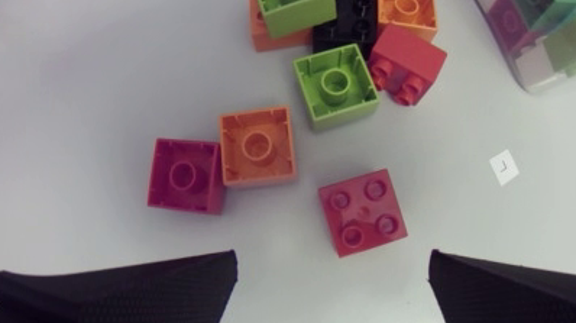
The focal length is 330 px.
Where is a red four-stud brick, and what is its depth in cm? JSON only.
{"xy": [362, 212], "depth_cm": 14.0}
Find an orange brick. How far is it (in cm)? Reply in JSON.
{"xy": [256, 144], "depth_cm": 14.6}
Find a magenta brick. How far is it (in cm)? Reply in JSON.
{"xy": [185, 173], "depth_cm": 14.0}
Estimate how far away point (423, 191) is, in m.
0.16
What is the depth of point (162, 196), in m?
0.14
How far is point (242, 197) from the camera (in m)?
0.16
